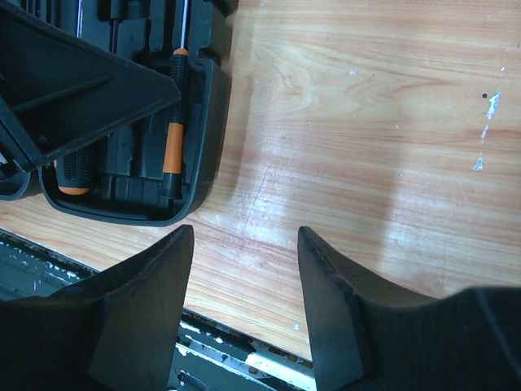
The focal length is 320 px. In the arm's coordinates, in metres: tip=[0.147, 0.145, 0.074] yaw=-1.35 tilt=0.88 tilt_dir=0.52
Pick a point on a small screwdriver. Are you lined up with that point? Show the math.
Small screwdriver: at (180, 71)
Spot straight below the gripper: (282, 219)
Gap right in the image ≈ -0.057 m
Gap up in the image ≈ 0.094 m
Image right, in the arm's axes = (cos(yaw), sin(yaw)) = (cos(-1.35), sin(-1.35)) = (0.219, -0.976)
Image up, in the arm's axes = (-sin(yaw), cos(yaw)) = (0.976, 0.219)
Move = gap right × image right + gap up × image up = -0.057 × (0.219, -0.976) + 0.094 × (0.976, 0.219) = (0.079, 0.076) m
New position = tip + move = (0.147, 0.145) + (0.079, 0.076) = (0.226, 0.221) m
Length of the move = √(0.079² + 0.076²) = 0.110 m
Lined up (within 0.02 m)? 0.110 ≥ 0.02, so no
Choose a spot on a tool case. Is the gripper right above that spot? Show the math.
Tool case: at (142, 34)
Spot straight below the gripper: (282, 219)
Gap right in the image ≈ -0.089 m
Gap up in the image ≈ 0.124 m
Image right, in the arm's axes = (cos(yaw), sin(yaw)) = (cos(-1.35), sin(-1.35)) = (0.219, -0.976)
Image up, in the arm's axes = (-sin(yaw), cos(yaw)) = (0.976, 0.219)
Move = gap right × image right + gap up × image up = -0.089 × (0.219, -0.976) + 0.124 × (0.976, 0.219) = (0.102, 0.114) m
New position = tip + move = (0.147, 0.145) + (0.102, 0.114) = (0.249, 0.259) m
Length of the move = √(0.102² + 0.114²) = 0.153 m
Lined up (within 0.02 m)? 0.153 ≥ 0.02, so no
